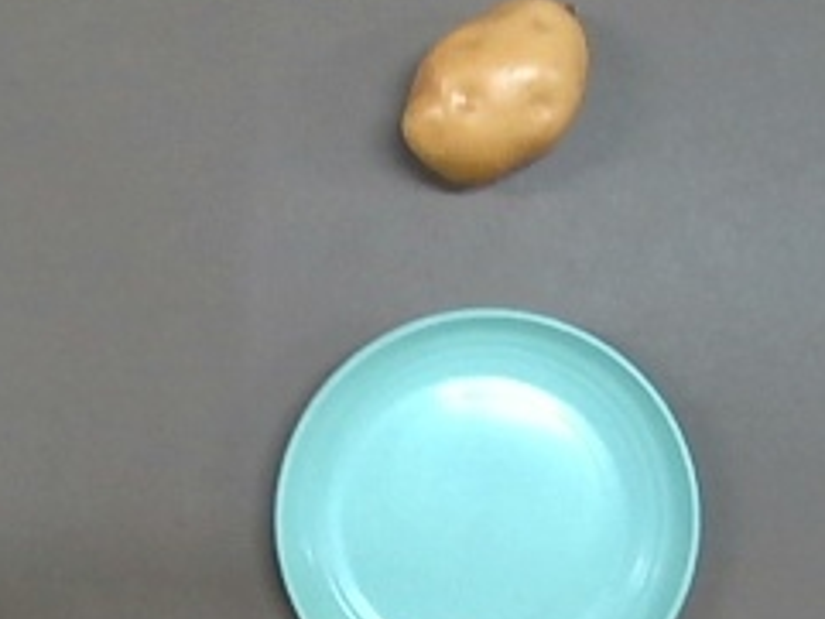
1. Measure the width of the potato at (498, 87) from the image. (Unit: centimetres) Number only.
8.8
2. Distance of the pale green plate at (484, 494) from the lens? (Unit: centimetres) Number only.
63.1
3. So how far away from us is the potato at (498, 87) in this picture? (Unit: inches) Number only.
22.6
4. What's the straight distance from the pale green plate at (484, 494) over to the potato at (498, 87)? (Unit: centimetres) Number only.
18.6
